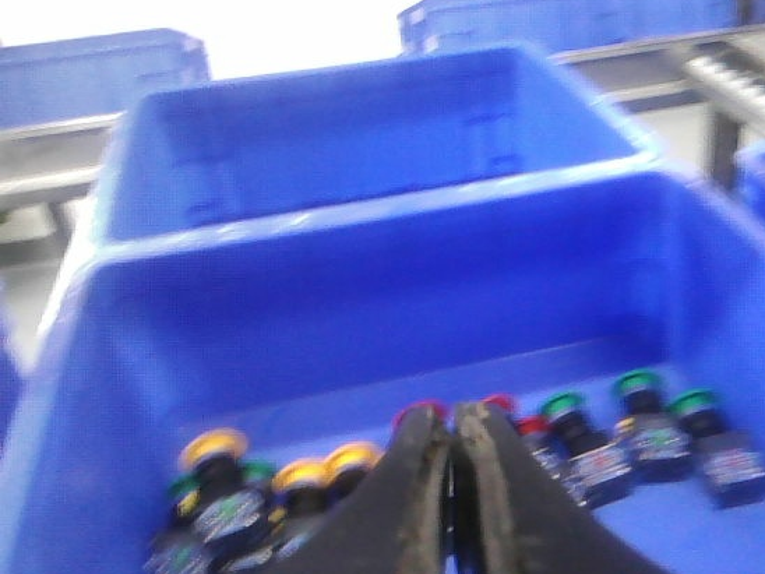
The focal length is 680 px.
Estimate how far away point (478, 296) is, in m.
0.53
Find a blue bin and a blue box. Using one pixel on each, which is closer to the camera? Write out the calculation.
Blue bin: pixel (553, 18), depth ≈ 149.9 cm
Blue box: pixel (225, 151), depth ≈ 74.8 cm
Compare the depths: 74.8 < 149.9
Closer: blue box
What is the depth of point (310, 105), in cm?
74.1
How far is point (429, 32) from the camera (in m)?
1.48
